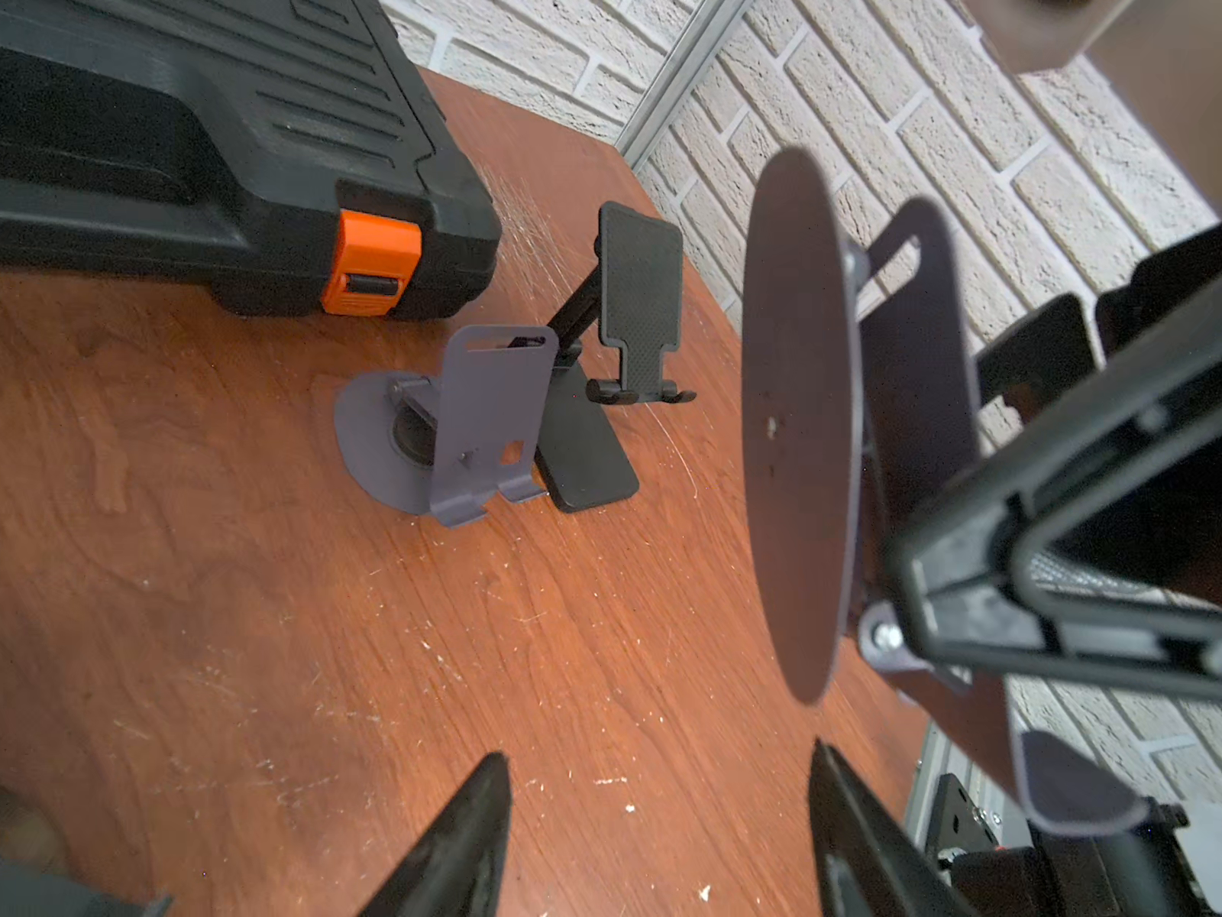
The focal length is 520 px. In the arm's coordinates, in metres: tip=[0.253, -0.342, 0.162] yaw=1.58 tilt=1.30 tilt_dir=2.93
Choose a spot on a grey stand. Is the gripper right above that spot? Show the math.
Grey stand: at (439, 437)
Where the gripper would land: (665, 764)
Offset right in the image ~ -0.047 m
Offset up in the image ~ 0.128 m
Image right, in the arm's axes = (cos(yaw), sin(yaw)) = (cos(1.58), sin(1.58)) = (-0.009, 1.000)
Image up, in the arm's axes = (-sin(yaw), cos(yaw)) = (-1.000, -0.009)
Move = offset right * image right + offset up * image up = -0.047 * (-0.009, 1.000) + 0.128 * (-1.000, -0.009) = (-0.128, -0.048) m
Goal = tip + move = (0.253, -0.342) + (-0.128, -0.048) = (0.125, -0.390) m
Distance to move = sqrt((-0.128)**2 + (-0.048)**2) = 0.137 m
Lined up (within 0.02 m)? 0.137 >= 0.02, so no
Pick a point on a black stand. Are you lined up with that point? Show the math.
Black stand: at (627, 294)
Where the gripper would land: (665, 764)
Offset right in the image ~ 0.008 m, after correcting for the viewing angle (in raw pixels, the point is left of the landing spot)
Offset up in the image ~ 0.226 m
Image right, in the arm's axes = (cos(yaw), sin(yaw)) = (cos(1.58), sin(1.58)) = (-0.009, 1.000)
Image up, in the arm's axes = (-sin(yaw), cos(yaw)) = (-1.000, -0.009)
Move = offset right * image right + offset up * image up = 0.008 * (-0.009, 1.000) + 0.226 * (-1.000, -0.009) = (-0.226, 0.006) m
Goal = tip + move = (0.253, -0.342) + (-0.226, 0.006) = (0.027, -0.336) m
Distance to move = sqrt((-0.226)**2 + 0.006**2) = 0.226 m
Lined up (within 0.02 m)? 0.226 >= 0.02, so no
